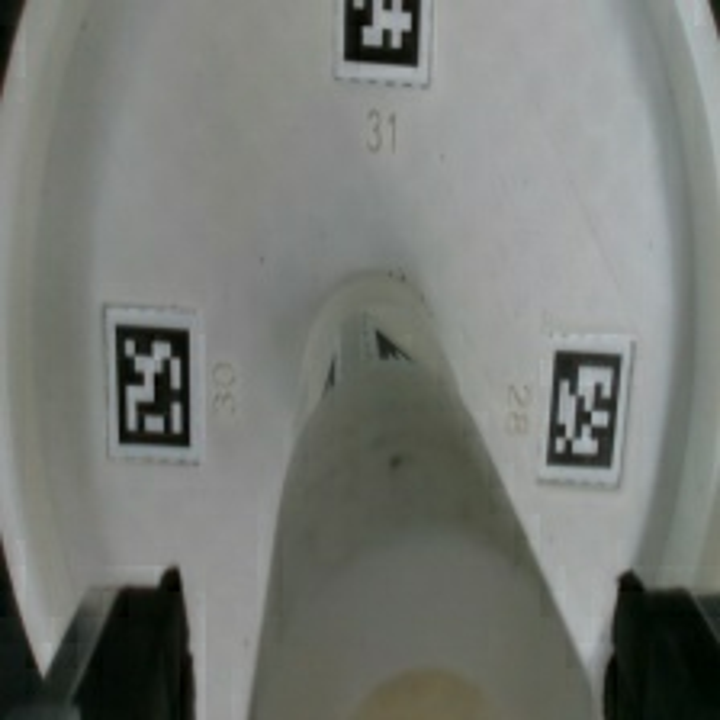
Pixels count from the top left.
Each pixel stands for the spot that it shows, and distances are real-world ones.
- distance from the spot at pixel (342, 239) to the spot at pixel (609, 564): 10 centimetres
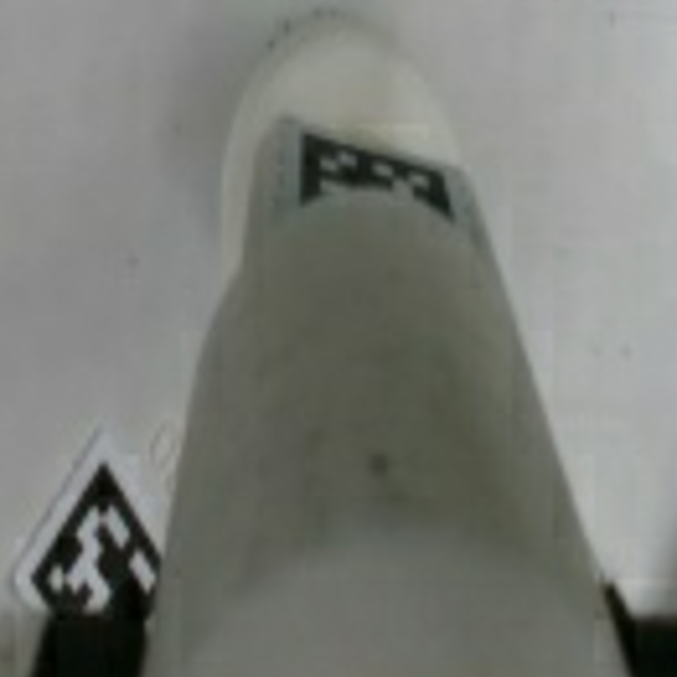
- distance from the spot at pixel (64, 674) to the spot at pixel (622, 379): 13 centimetres
